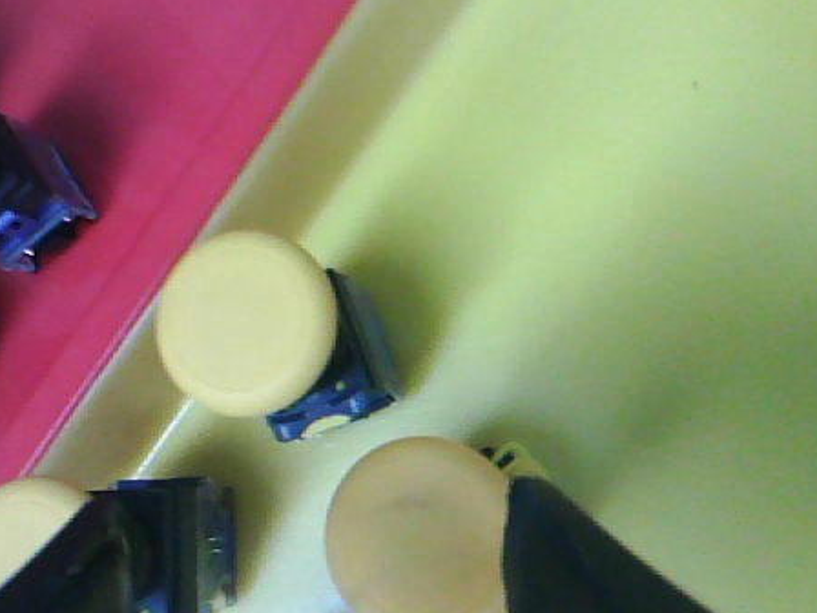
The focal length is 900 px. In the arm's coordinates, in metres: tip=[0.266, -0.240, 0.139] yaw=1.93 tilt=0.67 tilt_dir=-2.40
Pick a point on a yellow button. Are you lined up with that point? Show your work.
Yellow button: at (245, 331)
Going straight down, the gripper lands at: (425, 557)
Gap right in the picture ≈ -0.030 m
Gap up in the picture ≈ 0.044 m
Picture right, in the arm's axes = (cos(yaw), sin(yaw)) = (cos(1.93), sin(1.93)) = (-0.352, 0.936)
Picture up, in the arm's axes = (-sin(yaw), cos(yaw)) = (-0.936, -0.352)
Move = gap right * picture right + gap up * picture up = -0.030 * (-0.352, 0.936) + 0.044 * (-0.936, -0.352) = (-0.031, -0.044) m
New position = tip + move = (0.266, -0.240) + (-0.031, -0.044) = (0.235, -0.284) m
Distance to move = sqrt((-0.031)^2 + (-0.044)^2) = 0.054 m
Lined up (within 0.02 m)? 0.054 >= 0.02, so no
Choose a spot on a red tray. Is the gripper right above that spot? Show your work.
Red tray: at (148, 33)
Going straight down, the gripper lands at: (425, 557)
Gap right in the picture ≈ -0.089 m
Gap up in the picture ≈ 0.163 m
Picture right, in the arm's axes = (cos(yaw), sin(yaw)) = (cos(1.93), sin(1.93)) = (-0.352, 0.936)
Picture up, in the arm's axes = (-sin(yaw), cos(yaw)) = (-0.936, -0.352)
Move = gap right * picture right + gap up * picture up = -0.089 * (-0.352, 0.936) + 0.163 * (-0.936, -0.352) = (-0.121, -0.141) m
New position = tip + move = (0.266, -0.240) + (-0.121, -0.141) = (0.145, -0.381) m
Distance to move = sqrt((-0.121)^2 + (-0.141)^2) = 0.186 m
Lined up (within 0.02 m)? 0.186 >= 0.02, so no
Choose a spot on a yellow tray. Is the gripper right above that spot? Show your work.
Yellow tray: at (589, 145)
Going straight down, the gripper lands at: (425, 557)
Gap right in the picture ≈ 0.041 m
Gap up in the picture ≈ 0.105 m
Picture right, in the arm's axes = (cos(yaw), sin(yaw)) = (cos(1.93), sin(1.93)) = (-0.352, 0.936)
Picture up, in the arm's axes = (-sin(yaw), cos(yaw)) = (-0.936, -0.352)
Move = gap right * picture right + gap up * picture up = 0.041 * (-0.352, 0.936) + 0.105 * (-0.936, -0.352) = (-0.113, 0.001) m
New position = tip + move = (0.266, -0.240) + (-0.113, 0.001) = (0.153, -0.239) m
Distance to move = sqrt((-0.113)^2 + 0.001^2) = 0.113 m
Lined up (within 0.02 m)? 0.113 >= 0.02, so no
